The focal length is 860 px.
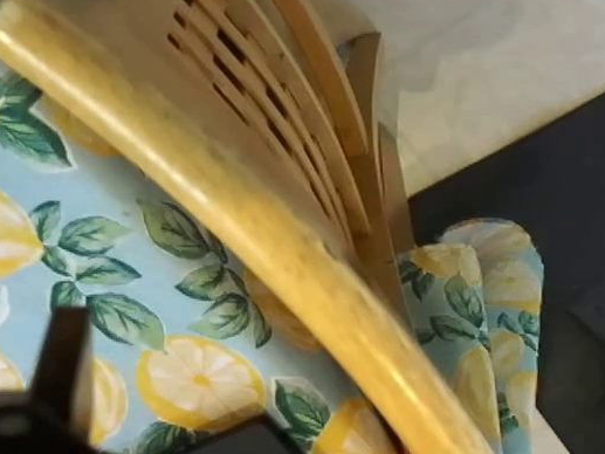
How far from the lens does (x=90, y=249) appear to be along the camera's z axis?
470 mm

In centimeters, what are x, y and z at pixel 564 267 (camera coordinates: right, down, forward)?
(39.1, 6.2, 138.9)

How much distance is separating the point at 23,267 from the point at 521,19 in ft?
2.877

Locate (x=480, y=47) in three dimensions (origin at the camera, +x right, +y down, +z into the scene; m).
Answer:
(0.230, -0.239, 1.198)

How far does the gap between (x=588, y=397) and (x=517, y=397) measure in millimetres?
623

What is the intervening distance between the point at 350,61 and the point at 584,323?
100.8cm

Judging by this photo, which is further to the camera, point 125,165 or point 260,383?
point 260,383

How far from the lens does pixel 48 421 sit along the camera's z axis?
112 mm

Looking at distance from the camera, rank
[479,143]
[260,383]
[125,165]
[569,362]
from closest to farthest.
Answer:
1. [569,362]
2. [125,165]
3. [260,383]
4. [479,143]

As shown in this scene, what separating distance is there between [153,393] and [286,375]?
8.3cm

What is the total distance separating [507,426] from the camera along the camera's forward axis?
741 millimetres

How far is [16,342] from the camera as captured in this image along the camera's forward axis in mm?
508

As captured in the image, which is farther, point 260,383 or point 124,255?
point 260,383

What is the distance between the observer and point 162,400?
0.525 metres

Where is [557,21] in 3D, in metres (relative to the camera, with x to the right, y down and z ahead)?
(0.323, -0.265, 1.181)

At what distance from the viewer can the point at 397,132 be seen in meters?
1.257

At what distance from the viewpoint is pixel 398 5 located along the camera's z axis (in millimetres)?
1170

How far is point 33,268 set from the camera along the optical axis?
0.478 meters

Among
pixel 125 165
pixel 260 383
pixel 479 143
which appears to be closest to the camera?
pixel 125 165

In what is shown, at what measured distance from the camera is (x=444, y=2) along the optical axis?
3.834 feet

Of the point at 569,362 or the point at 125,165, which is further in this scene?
the point at 125,165

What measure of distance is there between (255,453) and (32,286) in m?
0.169

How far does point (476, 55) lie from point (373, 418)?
2.474 ft
